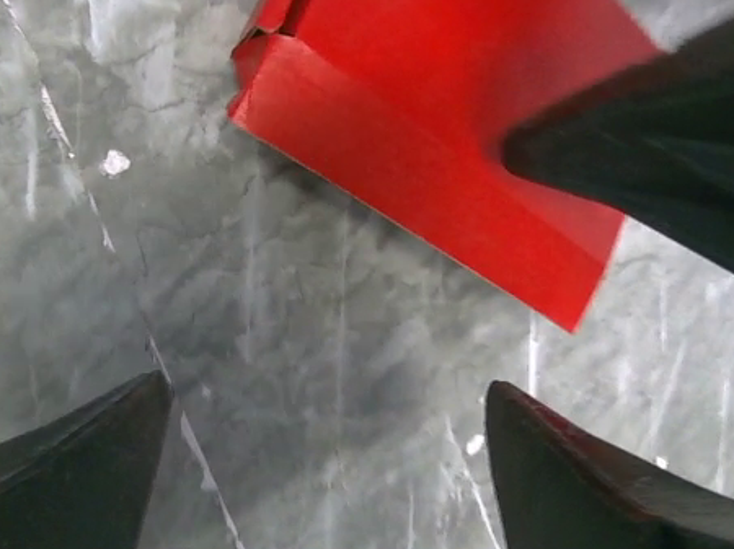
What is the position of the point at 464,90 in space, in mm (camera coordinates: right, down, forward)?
(25, -47, 166)

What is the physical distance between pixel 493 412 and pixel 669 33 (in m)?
0.195

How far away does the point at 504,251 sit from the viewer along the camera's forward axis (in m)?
0.181

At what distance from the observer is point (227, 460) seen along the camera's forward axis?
16.9 cm

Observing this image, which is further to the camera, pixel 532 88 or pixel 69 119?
pixel 532 88

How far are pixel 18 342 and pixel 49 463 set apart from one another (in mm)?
59

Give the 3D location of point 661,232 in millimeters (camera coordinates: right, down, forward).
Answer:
(68, -10, 150)

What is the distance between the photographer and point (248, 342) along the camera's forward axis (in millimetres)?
171

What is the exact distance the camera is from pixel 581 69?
0.616 feet

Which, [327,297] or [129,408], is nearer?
[129,408]

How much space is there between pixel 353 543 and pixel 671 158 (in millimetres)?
137

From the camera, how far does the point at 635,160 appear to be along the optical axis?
13.9 cm

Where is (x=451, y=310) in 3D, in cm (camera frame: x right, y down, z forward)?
(2.7, 1.2, 20.8)

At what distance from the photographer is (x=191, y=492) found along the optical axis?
16.3 cm

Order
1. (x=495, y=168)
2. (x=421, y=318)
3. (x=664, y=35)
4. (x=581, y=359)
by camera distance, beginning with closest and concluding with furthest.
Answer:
(x=495, y=168)
(x=421, y=318)
(x=581, y=359)
(x=664, y=35)

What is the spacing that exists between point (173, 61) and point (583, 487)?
0.134 meters

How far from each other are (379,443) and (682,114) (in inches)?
4.82

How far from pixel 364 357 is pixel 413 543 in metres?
0.065

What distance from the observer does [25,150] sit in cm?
14.2

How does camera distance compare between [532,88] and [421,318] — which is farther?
[421,318]

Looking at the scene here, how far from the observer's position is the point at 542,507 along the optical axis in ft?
0.357

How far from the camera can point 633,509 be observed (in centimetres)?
7.6

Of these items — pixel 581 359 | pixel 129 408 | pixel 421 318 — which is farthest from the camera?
pixel 581 359
